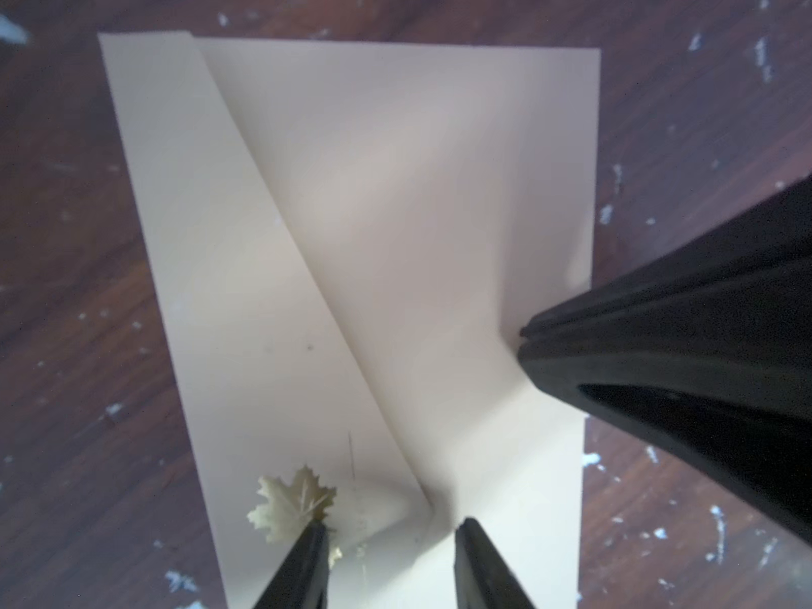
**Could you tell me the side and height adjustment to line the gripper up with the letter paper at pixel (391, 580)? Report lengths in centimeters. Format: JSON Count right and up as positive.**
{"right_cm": 0.1, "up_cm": -2.3}

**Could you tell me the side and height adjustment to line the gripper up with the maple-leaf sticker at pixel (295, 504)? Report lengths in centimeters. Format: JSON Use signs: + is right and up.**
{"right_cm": -2.5, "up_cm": 0.4}

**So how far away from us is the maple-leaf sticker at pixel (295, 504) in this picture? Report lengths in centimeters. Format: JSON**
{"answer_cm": 9.1}

